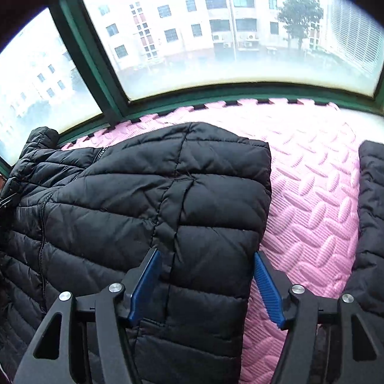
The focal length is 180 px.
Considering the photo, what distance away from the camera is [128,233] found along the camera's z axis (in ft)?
0.423

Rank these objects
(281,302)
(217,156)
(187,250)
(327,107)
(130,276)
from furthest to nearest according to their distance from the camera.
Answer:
(327,107) → (217,156) → (187,250) → (130,276) → (281,302)

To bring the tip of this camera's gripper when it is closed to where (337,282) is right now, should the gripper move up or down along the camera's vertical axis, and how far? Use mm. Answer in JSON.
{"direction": "down", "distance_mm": 31}

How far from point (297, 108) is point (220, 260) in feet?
0.772

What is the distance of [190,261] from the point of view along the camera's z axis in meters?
0.114

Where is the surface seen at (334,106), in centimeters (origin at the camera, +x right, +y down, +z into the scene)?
(22.7, -14.4, 20.3)

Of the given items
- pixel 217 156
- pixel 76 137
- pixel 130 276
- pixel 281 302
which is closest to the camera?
pixel 281 302

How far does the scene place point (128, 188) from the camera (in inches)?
5.72

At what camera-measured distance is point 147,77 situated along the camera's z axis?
23.6cm

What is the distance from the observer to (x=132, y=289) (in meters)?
0.069

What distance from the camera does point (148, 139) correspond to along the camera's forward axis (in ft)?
0.588

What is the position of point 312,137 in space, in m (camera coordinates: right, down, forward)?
(0.143, -0.068, 0.176)

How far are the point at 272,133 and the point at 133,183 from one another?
0.532ft

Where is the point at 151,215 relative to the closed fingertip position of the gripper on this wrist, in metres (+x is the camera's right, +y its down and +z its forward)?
(-0.040, -0.025, 0.007)

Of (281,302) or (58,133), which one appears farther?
(58,133)

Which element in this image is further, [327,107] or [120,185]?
[327,107]

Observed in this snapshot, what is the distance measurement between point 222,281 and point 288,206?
87 mm

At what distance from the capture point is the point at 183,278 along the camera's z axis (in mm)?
112

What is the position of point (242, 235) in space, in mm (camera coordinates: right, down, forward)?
(34, 29, 115)

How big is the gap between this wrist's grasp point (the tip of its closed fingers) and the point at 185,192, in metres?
0.045

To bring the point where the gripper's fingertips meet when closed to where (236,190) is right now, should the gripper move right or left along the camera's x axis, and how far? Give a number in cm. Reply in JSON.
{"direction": "right", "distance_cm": 2.3}

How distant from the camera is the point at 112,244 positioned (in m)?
0.126

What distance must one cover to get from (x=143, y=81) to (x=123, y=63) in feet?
0.157

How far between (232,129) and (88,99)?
264 millimetres

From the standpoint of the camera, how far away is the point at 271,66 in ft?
0.674

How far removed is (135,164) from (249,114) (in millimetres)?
162
